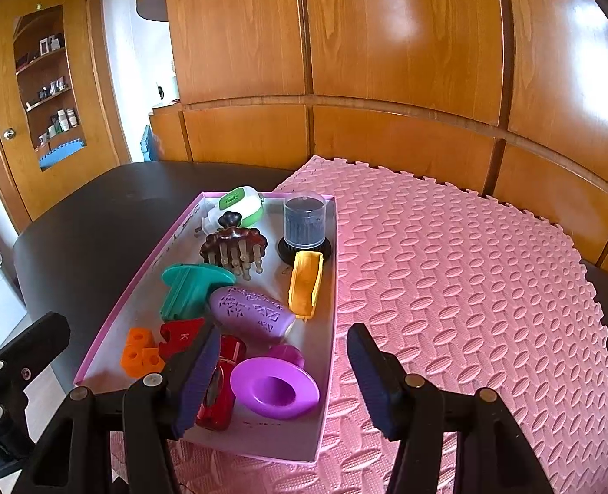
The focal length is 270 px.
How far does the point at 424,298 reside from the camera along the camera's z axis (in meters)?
0.25

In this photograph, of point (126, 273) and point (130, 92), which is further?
point (130, 92)

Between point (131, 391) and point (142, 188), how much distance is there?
0.64 meters

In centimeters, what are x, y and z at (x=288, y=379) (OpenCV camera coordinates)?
(-0.8, 7.6, 14.1)

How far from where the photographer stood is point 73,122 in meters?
1.31

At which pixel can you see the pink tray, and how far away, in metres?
[289, 438], 0.145 metres

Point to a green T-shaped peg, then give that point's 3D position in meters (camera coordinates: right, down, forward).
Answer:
[191,288], at (-0.094, 0.034, 0.209)

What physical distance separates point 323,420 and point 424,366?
10.5cm

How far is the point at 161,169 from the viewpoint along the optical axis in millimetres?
672

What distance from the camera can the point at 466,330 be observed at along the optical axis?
21.3cm

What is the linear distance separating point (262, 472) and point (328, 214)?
27.0 cm

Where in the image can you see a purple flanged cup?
(274,387)

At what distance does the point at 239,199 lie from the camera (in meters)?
0.29

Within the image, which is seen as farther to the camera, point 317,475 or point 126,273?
point 126,273

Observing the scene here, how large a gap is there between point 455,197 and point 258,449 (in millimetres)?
462

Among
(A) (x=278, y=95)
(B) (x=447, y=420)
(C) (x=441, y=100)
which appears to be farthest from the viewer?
(A) (x=278, y=95)

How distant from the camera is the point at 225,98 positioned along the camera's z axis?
0.55 m

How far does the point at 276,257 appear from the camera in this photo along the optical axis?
288 millimetres

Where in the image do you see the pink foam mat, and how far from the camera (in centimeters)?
(484,301), 23.9 centimeters

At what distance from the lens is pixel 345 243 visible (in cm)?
31.3

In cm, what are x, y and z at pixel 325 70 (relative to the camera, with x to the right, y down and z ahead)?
(4.7, -33.9, 43.1)
